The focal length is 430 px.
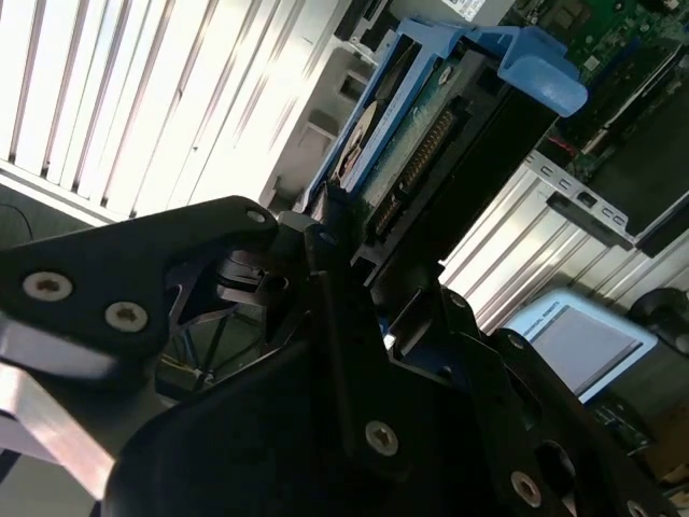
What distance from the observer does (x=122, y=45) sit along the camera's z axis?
0.48 metres

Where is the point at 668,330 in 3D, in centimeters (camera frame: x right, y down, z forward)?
(48.0, 10.9, 62.2)

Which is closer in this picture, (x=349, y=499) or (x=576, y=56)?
(x=349, y=499)

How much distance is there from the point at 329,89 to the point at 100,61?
266 mm

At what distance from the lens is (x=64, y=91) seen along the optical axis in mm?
504

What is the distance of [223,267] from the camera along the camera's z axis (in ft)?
0.35

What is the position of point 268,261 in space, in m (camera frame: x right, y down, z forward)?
(-0.019, 0.001, 0.112)

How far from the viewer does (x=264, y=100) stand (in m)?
0.51

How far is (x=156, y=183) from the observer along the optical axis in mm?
563

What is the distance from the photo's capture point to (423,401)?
84mm

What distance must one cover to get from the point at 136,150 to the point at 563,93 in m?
0.55

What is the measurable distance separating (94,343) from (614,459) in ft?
0.33

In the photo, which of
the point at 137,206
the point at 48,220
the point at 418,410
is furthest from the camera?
the point at 48,220

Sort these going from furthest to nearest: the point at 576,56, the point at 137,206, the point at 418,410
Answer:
the point at 137,206, the point at 576,56, the point at 418,410

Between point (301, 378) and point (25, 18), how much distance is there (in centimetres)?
58.8

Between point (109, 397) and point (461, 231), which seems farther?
point (461, 231)

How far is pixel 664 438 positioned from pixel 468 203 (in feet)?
8.20

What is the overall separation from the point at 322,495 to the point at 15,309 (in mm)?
52

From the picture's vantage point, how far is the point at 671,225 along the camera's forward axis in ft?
1.28

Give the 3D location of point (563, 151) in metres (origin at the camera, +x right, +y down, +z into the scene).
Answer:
(0.191, -0.091, 0.367)

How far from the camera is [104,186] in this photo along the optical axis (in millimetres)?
566

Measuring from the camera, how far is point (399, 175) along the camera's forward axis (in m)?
0.13

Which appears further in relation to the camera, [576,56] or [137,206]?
[137,206]
